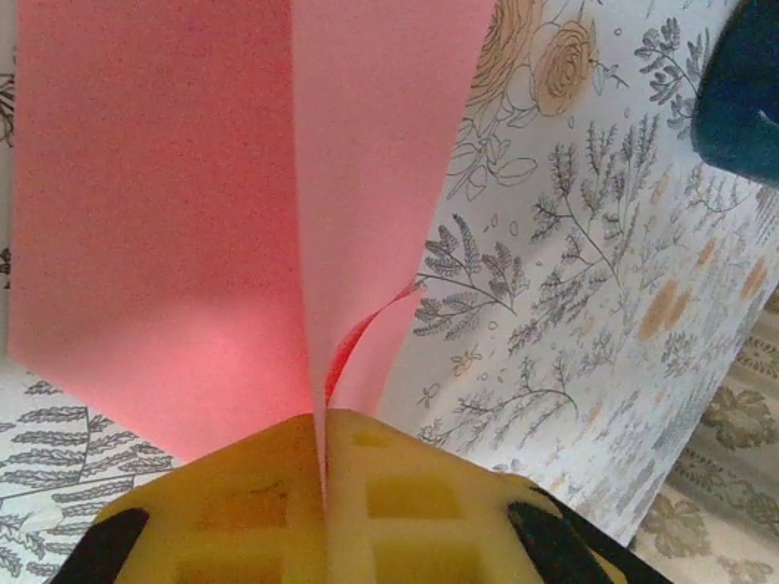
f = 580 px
Compared with the paper near 165,171, is the cup near 747,83 further right or left in the photo?

right

Compared with the cup near 747,83, is the paper near 165,171 down or up in the picture?

down

With respect to the paper near 165,171, where is the cup near 747,83 in depth from the camera: closer or farther?

farther

